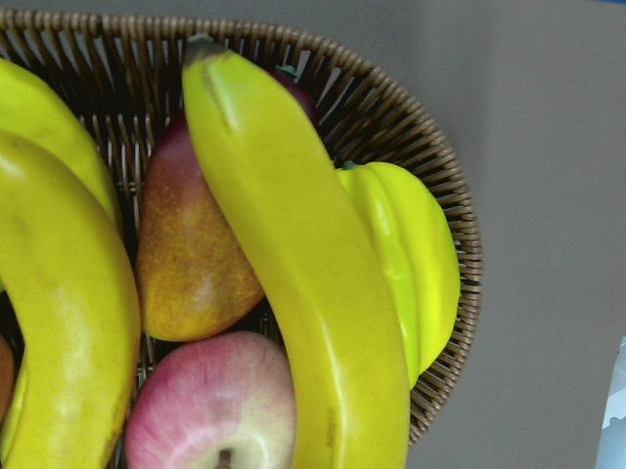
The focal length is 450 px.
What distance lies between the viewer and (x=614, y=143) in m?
0.259

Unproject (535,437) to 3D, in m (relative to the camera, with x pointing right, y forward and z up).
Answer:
(0.145, 0.293, -0.133)

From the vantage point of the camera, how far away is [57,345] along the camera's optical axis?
153 millimetres

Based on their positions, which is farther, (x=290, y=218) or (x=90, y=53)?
(x=90, y=53)

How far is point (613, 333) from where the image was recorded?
0.285 metres

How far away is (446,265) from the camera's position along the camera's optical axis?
19.7 centimetres

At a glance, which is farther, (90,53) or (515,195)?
(515,195)

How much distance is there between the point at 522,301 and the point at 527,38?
149 mm

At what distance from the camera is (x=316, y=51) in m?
0.183

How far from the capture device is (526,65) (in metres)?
0.242

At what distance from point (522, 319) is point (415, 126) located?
15.0cm

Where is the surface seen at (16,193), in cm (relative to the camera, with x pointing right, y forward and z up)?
(-9.2, 13.9, 1.2)

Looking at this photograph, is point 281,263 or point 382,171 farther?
point 382,171

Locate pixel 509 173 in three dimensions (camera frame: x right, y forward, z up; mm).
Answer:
(110, 253, 33)

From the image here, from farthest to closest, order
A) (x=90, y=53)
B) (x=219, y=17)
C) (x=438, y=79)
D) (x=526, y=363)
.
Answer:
(x=526, y=363) > (x=438, y=79) > (x=219, y=17) > (x=90, y=53)

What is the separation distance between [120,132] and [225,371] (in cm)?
12.1

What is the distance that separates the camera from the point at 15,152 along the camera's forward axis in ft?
0.465

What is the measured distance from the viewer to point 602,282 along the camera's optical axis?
277 mm

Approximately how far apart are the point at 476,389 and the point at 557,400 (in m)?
0.058

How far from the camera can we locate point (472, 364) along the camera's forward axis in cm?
27.5

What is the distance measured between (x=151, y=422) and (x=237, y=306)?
0.175ft

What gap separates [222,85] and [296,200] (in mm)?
39

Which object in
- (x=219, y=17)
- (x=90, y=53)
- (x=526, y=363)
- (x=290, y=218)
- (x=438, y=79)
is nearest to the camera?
(x=290, y=218)
